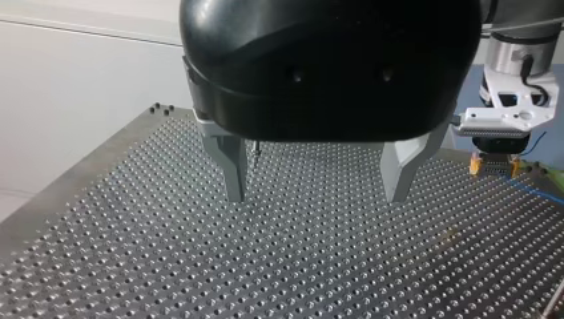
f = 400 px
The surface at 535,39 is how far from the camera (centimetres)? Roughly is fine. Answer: ~45 cm
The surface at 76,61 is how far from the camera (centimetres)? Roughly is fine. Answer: ~131 cm
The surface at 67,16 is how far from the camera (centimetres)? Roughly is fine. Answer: ~134 cm
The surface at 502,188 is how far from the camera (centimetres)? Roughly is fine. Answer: ~72 cm
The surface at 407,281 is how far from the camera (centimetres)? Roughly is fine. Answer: ~47 cm
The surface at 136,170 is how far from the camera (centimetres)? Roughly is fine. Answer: ~62 cm
